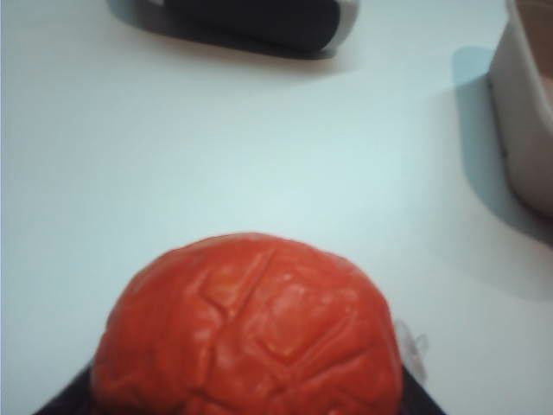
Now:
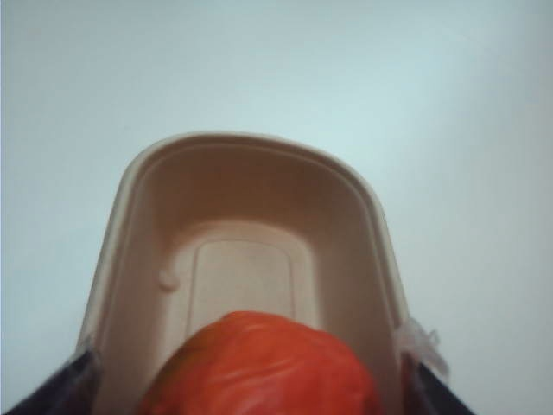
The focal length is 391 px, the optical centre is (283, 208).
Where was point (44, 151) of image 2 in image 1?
[391, 16]
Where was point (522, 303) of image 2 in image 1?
out of view
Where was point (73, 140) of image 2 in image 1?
[404, 14]
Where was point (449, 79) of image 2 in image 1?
out of view
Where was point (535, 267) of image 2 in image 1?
out of view
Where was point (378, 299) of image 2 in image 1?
out of view
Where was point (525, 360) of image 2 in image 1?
out of view
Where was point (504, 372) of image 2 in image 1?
out of view
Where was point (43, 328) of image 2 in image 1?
[429, 96]
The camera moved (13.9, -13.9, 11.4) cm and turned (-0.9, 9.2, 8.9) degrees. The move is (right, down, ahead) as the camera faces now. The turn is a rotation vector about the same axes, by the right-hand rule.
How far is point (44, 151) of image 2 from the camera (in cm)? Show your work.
Match in image 1: (391, 16)
Lens distortion: small
Corrected for the turn = (391, 16) rotated by (0.9, -9.2, -8.9) degrees = (296, 4)
Parallax in x = 296 - 44 = 252 px
Pixels from centre = 296 - 283 = 13 px
Depth = (focal length × move right - pixels from centre × move ahead) / parallax = (391 × 13.9 - 13 × 11.4) / 252 = (5434.9 - 148.2) / 252 = 5286.7 / 252 = 21.0 cm
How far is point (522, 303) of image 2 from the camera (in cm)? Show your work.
Match in image 1: out of view, so can't triangulate
Depth ≈ 23.0 cm
